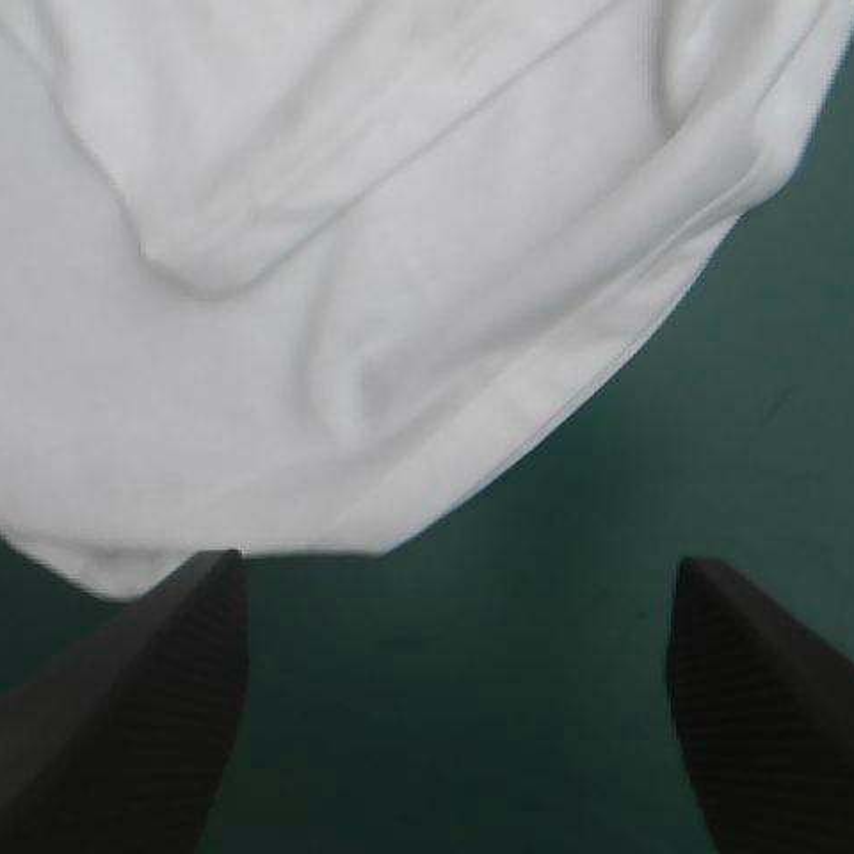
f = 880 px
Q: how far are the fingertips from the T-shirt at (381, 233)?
17.6 cm

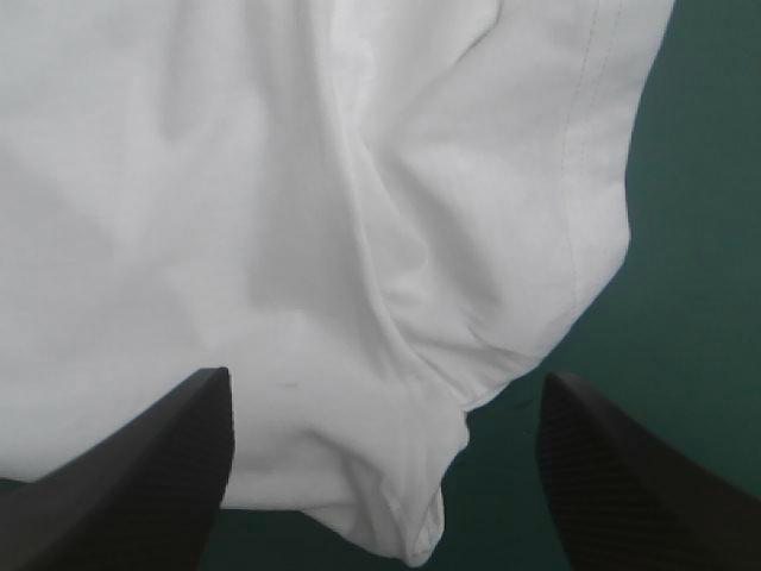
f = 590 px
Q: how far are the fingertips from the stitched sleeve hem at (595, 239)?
11.1 cm

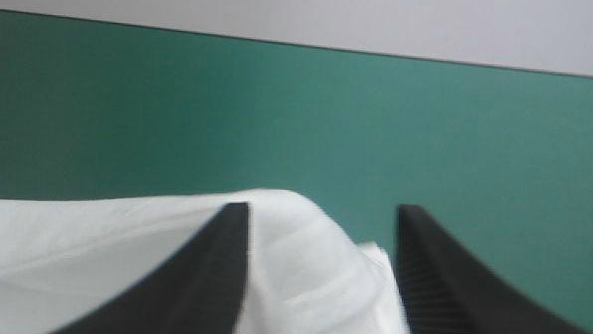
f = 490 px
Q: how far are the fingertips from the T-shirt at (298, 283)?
20.8 cm

